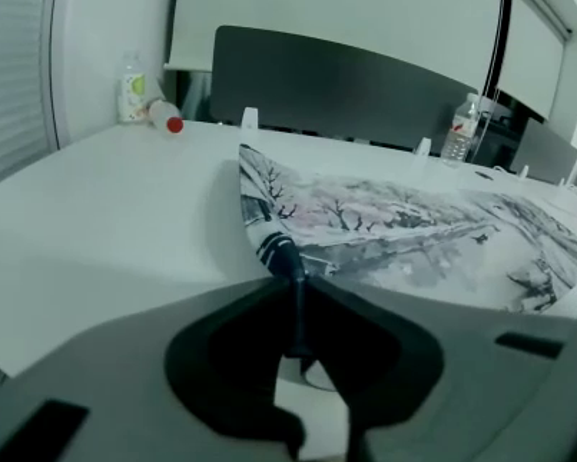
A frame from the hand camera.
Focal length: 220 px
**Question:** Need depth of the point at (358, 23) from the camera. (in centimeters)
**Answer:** About 45.4 centimeters.

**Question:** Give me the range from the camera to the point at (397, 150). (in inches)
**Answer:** It's 22.6 inches away.

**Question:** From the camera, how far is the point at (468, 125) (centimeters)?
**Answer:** Estimated at 44.6 centimeters.

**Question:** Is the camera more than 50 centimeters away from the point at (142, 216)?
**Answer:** no

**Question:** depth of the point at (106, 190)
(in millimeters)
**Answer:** 227 millimeters from the camera.

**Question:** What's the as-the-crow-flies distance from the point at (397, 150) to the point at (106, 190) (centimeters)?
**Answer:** approx 68.7 centimeters

